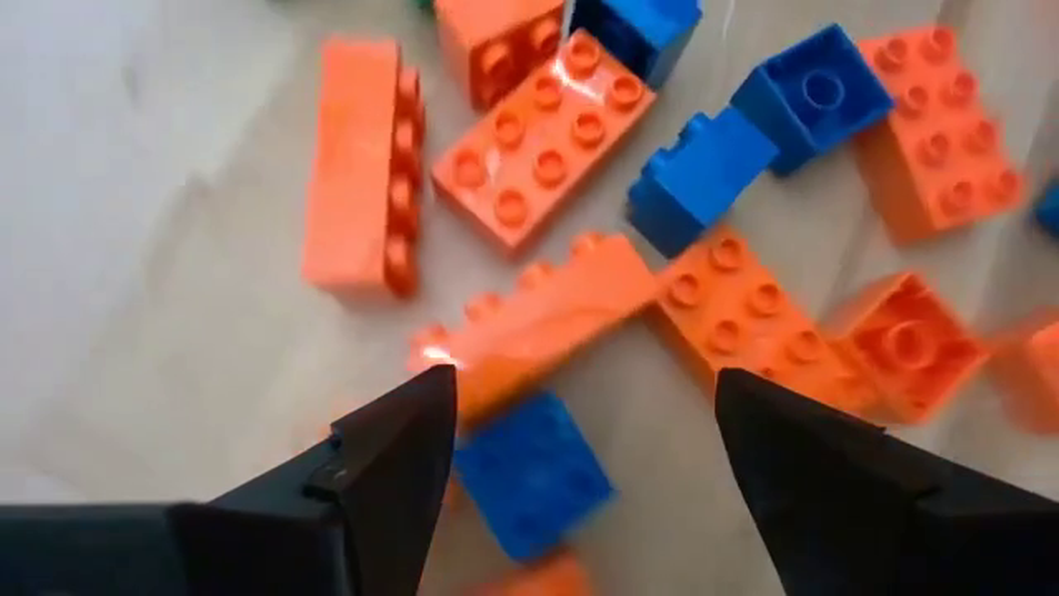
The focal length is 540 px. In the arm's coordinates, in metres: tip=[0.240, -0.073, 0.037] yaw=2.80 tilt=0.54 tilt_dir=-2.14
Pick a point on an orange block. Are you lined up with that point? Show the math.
Orange block: pixel (513, 168)
Where the gripper would land: (557, 397)
Gap right in the image ≈ -0.012 m
Gap up in the image ≈ 0.064 m
Image right, in the arm's axes = (cos(yaw), sin(yaw)) = (cos(2.80), sin(2.80)) = (-0.942, 0.335)
Image up, in the arm's axes = (-sin(yaw), cos(yaw)) = (-0.335, -0.942)
Move = gap right × image right + gap up × image up = -0.012 × (-0.942, 0.335) + 0.064 × (-0.335, -0.942) = (-0.010, -0.064) m
Goal = tip + move = (0.240, -0.073) + (-0.010, -0.064) = (0.230, -0.137) m
Distance to move = √((-0.010)² + (-0.064)²) = 0.065 m
Lined up (within 0.02 m)? 0.065 ≥ 0.02, so no
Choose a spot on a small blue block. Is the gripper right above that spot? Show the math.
Small blue block: pixel (531, 474)
Where the gripper would land: (557, 397)
Gap right in the image ≈ -0.007 m
Gap up in the image ≈ -0.019 m
Image right, in the arm's axes = (cos(yaw), sin(yaw)) = (cos(2.80), sin(2.80)) = (-0.942, 0.335)
Image up, in the arm's axes = (-sin(yaw), cos(yaw)) = (-0.335, -0.942)
Move = gap right × image right + gap up × image up = -0.007 × (-0.942, 0.335) + (-0.019) × (-0.335, -0.942) = (0.013, 0.016) m
Goal = tip + move = (0.240, -0.073) + (0.013, 0.016) = (0.253, -0.057) m
Distance to move = √(0.013² + 0.016²) = 0.021 m
Lined up (within 0.02 m)? 0.021 ≥ 0.02, so no
